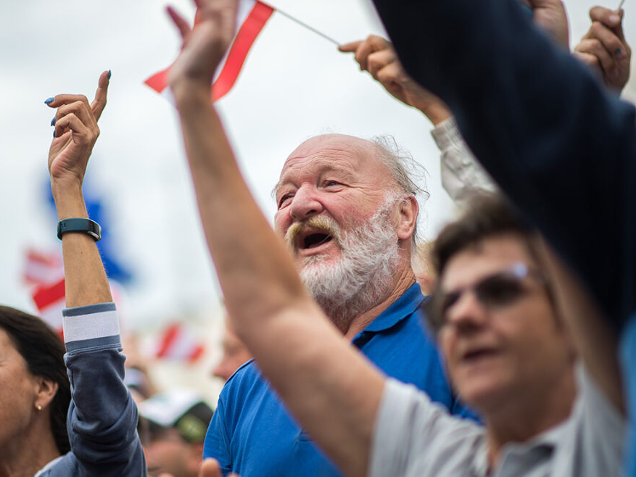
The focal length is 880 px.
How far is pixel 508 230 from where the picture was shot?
172cm

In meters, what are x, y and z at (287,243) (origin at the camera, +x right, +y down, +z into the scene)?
(-0.12, 0.02, 3.47)

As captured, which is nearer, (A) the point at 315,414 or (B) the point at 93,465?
(A) the point at 315,414

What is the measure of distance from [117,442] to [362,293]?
3.32ft

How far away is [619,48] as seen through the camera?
2388mm

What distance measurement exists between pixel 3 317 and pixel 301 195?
1344mm

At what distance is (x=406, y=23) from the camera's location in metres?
1.44

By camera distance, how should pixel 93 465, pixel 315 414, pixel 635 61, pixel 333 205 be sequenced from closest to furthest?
1. pixel 315 414
2. pixel 93 465
3. pixel 333 205
4. pixel 635 61

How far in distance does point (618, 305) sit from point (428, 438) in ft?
1.62

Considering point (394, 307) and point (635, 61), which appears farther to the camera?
point (635, 61)

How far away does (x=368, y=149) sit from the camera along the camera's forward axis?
3687 mm

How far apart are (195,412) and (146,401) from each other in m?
0.46

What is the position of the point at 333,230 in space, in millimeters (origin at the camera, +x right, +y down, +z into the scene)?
(59, -30, 3439)

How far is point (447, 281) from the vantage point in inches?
67.6

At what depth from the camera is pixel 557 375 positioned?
5.31 feet

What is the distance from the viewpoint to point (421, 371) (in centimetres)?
270

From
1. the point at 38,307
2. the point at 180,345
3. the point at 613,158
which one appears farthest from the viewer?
the point at 180,345

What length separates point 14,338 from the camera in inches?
142

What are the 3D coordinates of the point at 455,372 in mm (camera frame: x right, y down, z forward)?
(256, 252, 1662)

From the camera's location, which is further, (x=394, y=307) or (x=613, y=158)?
(x=394, y=307)

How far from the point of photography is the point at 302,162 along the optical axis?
3598 mm

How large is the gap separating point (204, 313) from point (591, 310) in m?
40.1

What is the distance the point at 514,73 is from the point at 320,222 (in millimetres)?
2109
